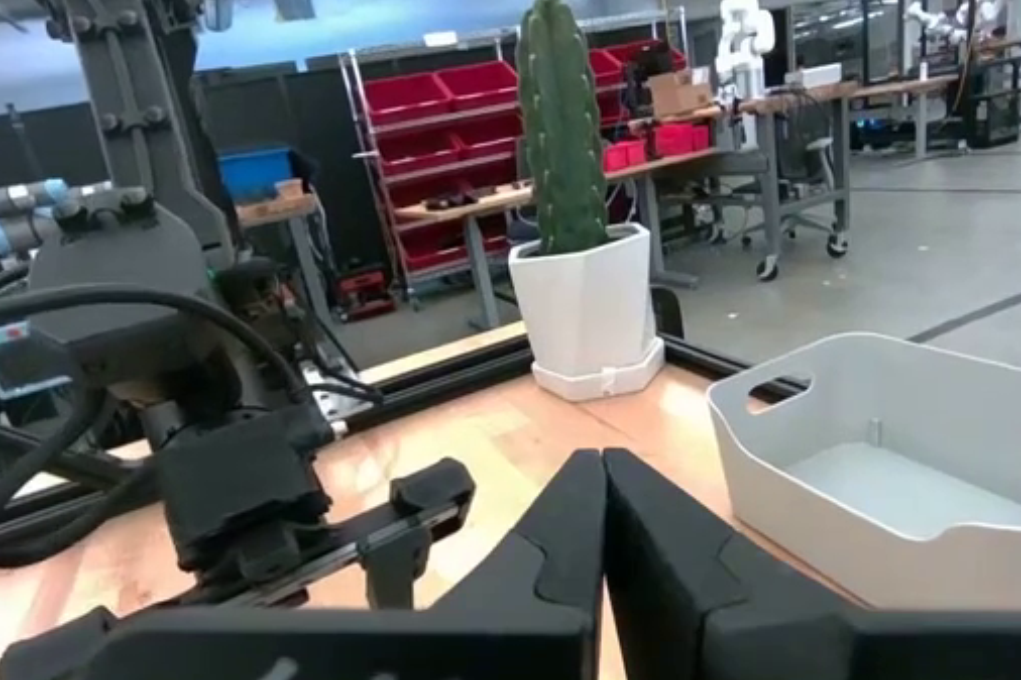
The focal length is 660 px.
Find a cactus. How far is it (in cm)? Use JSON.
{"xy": [555, 73], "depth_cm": 53.9}
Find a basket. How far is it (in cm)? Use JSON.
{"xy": [955, 477], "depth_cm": 39.0}
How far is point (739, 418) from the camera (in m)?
0.40
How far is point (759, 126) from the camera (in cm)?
343.2
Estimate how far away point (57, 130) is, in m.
3.62
